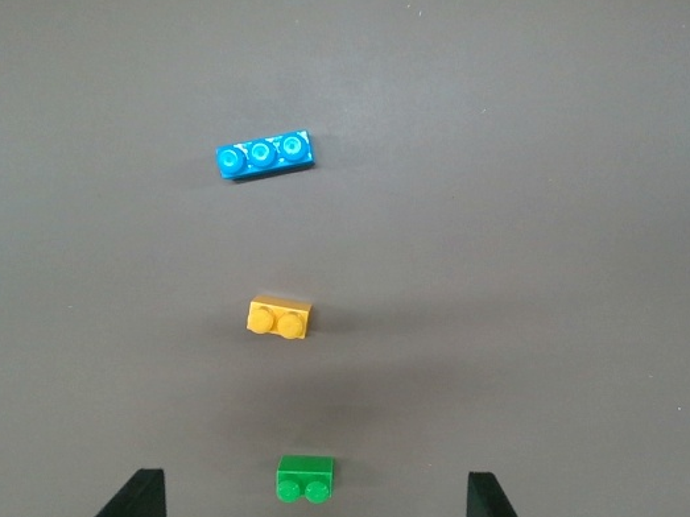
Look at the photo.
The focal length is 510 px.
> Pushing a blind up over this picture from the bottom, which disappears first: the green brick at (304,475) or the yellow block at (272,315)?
the green brick
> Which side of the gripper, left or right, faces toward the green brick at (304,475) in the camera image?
left
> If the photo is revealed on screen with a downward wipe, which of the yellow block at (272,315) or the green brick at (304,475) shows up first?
the yellow block
